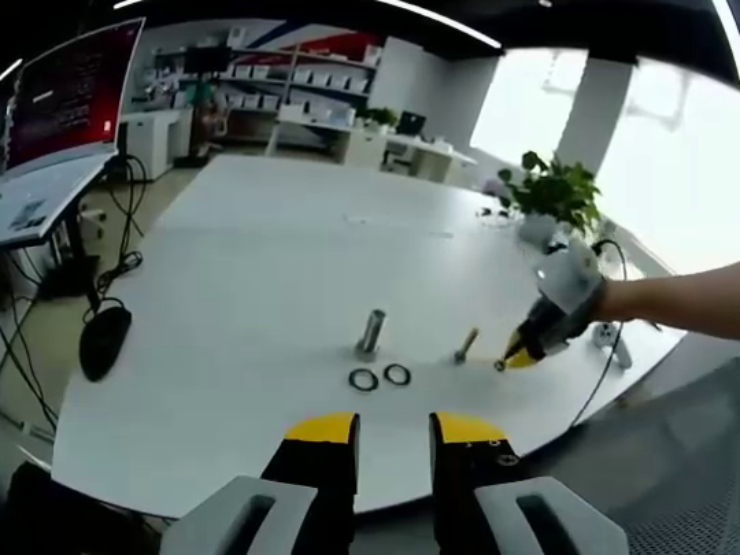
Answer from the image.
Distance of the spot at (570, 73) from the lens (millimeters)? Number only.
2110
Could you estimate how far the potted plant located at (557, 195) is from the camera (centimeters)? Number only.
83.3
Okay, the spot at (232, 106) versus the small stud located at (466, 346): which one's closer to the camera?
small stud located at (466, 346)
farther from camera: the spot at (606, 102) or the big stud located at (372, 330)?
spot at (606, 102)
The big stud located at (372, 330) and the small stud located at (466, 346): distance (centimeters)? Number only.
14.1
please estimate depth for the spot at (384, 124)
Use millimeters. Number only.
3260
